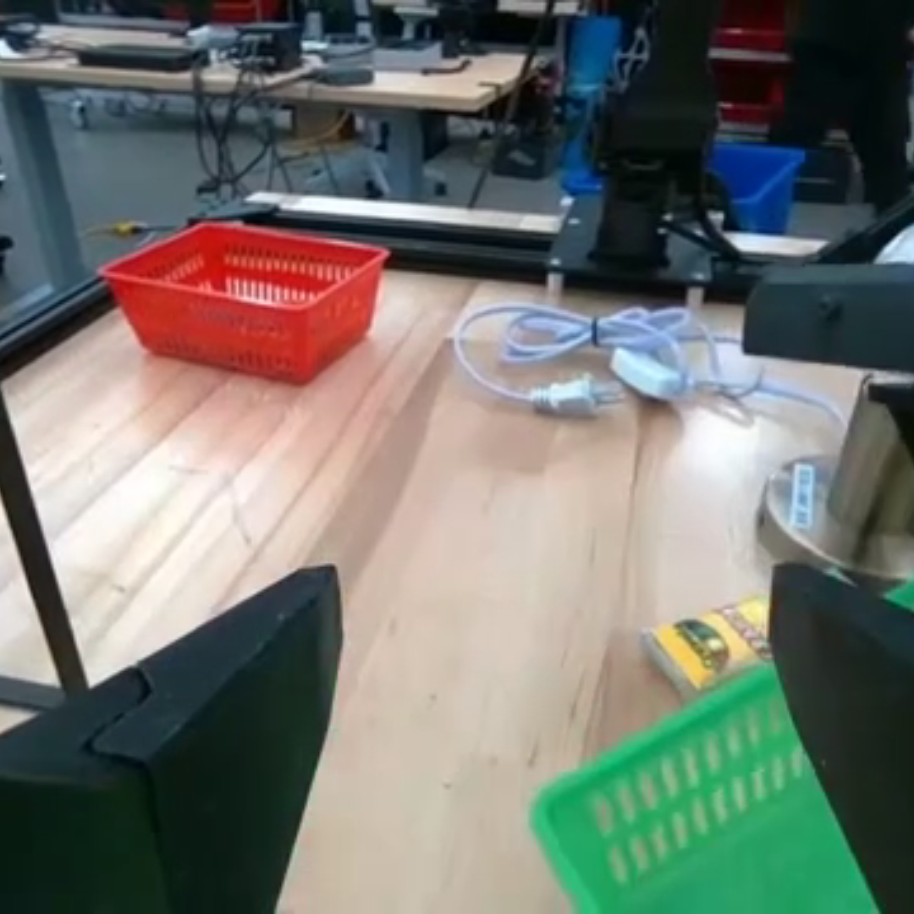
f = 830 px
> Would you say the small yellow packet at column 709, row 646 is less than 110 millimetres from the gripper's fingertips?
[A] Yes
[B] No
B
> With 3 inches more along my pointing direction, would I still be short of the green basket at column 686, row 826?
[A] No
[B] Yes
B
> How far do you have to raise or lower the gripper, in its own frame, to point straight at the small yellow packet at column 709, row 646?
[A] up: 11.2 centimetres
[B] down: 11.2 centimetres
B
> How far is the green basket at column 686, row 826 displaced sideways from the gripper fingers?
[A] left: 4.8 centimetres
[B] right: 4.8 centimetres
B
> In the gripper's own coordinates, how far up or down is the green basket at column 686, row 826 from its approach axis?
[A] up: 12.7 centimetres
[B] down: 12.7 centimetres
B
